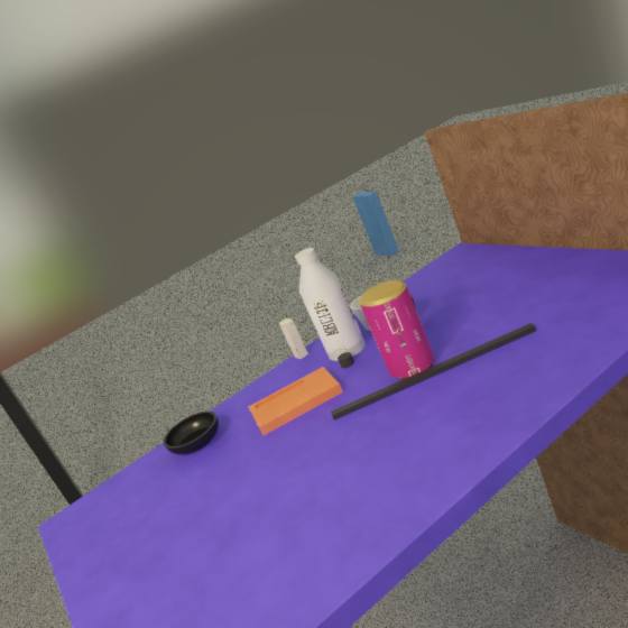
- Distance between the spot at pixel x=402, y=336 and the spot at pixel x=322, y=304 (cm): 16.7
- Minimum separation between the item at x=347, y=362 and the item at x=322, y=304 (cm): 0.8
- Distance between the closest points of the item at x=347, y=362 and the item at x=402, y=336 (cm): 7.7
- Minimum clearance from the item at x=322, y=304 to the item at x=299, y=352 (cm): 4.5
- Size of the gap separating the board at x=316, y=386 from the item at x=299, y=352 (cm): 9.6
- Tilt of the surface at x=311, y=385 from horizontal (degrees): 0
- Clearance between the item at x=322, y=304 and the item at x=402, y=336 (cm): 9.4
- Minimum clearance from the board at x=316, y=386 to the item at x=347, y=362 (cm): 2.5
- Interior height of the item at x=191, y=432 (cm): 2.0
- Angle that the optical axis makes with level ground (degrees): 20
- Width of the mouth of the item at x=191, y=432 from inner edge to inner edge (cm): 7.8
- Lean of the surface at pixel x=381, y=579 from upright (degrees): 1
